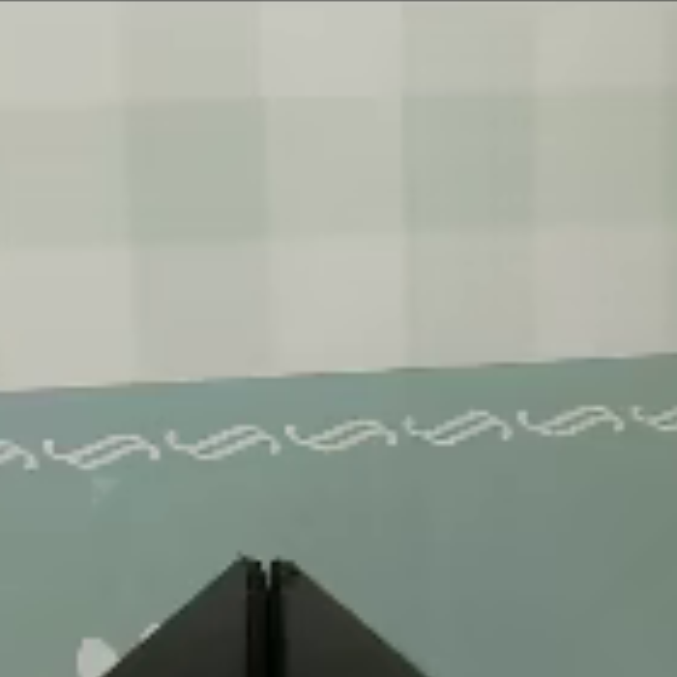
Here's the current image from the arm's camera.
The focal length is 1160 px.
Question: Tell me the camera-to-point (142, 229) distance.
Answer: About 0.327 m.

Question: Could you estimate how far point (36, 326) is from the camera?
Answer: 0.324 m, roughly.

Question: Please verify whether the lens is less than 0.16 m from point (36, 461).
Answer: no

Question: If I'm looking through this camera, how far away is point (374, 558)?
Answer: 0.340 m or so.

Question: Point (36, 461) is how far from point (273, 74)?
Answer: Around 0.128 m.

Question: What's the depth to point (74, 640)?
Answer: It's 0.328 m away.

